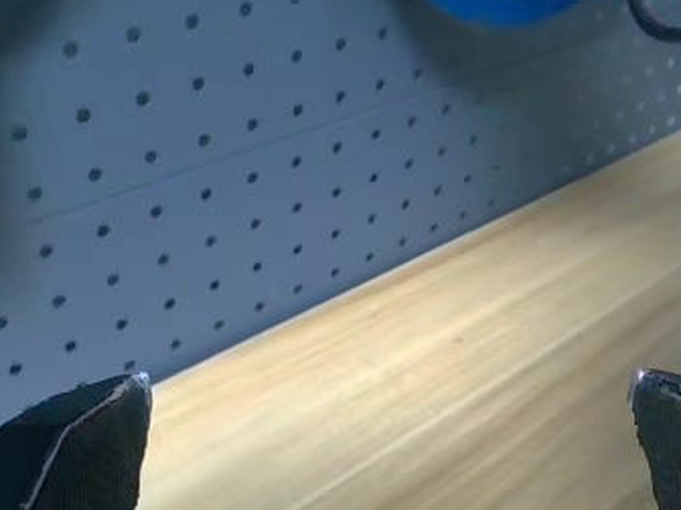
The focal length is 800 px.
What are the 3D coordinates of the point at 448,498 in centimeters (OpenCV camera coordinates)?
(4.6, 10.3, 33.0)

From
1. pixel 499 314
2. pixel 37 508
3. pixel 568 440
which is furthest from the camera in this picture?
pixel 499 314

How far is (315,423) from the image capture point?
0.362 m

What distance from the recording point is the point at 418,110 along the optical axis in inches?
16.65

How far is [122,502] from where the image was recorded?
9.0cm

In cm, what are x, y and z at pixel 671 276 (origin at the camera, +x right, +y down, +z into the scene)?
(18.8, 1.3, 45.9)

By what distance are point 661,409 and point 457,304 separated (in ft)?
1.094

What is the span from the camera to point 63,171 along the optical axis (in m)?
0.307

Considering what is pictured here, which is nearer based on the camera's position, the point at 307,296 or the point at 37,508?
the point at 37,508

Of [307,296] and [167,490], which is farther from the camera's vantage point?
[307,296]

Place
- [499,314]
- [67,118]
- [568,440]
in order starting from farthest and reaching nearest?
[499,314]
[568,440]
[67,118]

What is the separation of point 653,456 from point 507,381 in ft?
0.959

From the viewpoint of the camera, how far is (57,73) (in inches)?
11.20

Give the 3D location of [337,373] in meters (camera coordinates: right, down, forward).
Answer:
(-0.002, 0.058, 0.389)

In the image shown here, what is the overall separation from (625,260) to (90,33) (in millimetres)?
323

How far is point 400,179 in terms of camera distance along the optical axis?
0.441 m

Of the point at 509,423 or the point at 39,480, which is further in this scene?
the point at 509,423

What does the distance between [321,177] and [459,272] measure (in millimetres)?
103

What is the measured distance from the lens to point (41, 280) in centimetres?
32.5

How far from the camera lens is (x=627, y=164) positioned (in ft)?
1.822

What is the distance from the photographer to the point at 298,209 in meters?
0.407

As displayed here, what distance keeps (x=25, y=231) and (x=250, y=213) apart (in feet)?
0.363

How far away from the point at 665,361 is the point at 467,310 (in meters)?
0.102
